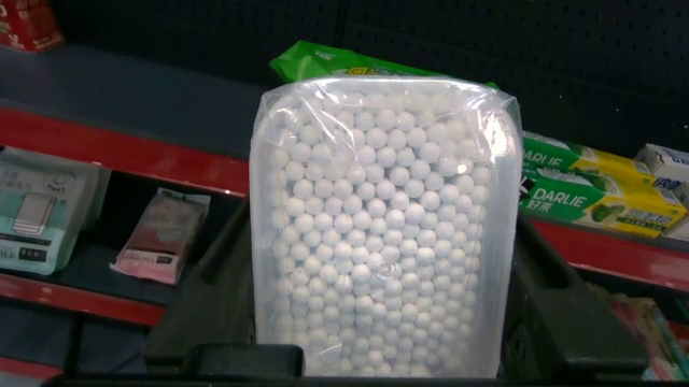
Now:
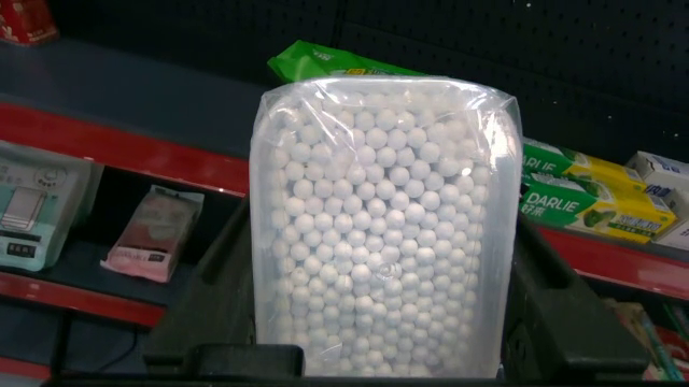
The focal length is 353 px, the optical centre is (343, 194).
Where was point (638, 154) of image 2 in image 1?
[647, 146]
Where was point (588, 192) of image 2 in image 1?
[595, 187]
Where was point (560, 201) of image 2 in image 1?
[567, 196]
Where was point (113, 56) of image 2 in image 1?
[118, 61]
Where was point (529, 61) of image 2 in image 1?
[533, 56]
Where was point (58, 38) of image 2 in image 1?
[64, 44]
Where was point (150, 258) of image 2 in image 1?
[158, 260]
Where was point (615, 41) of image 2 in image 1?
[621, 32]
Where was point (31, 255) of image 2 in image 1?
[42, 259]
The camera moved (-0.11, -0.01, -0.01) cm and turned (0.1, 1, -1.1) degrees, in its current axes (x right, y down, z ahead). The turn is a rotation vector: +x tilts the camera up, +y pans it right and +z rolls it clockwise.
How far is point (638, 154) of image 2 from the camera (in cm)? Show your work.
Match in image 1: (647, 146)
Lens distortion: small
With the camera's turn undone = (647, 146) rotated by (-0.1, -1, 1.1) degrees = (637, 153)
Disparity in x = 637 - 638 = -1 px, too small to triangulate
Depth by eye ≈ 44.0 cm
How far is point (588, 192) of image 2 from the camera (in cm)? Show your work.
Match in image 1: (595, 187)
Lens distortion: small
With the camera's turn undone = (595, 187) rotated by (-0.1, -1, 1.1) degrees = (586, 192)
Disparity in x = 586 - 588 = -2 px, too small to triangulate
Depth by eye ≈ 37.0 cm
